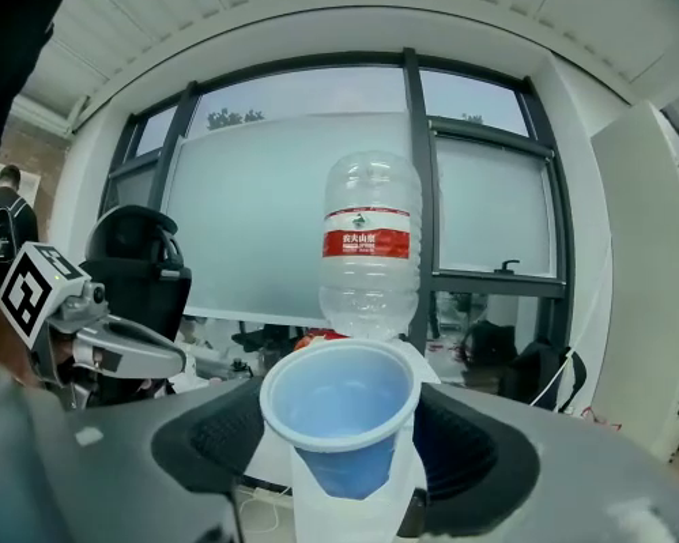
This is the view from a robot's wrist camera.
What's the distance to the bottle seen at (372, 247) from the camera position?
15.1 inches from the camera.
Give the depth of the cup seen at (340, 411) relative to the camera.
3.9 inches from the camera.
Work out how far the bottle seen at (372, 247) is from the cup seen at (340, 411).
Close to 12.4 inches.
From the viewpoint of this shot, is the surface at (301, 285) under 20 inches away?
no
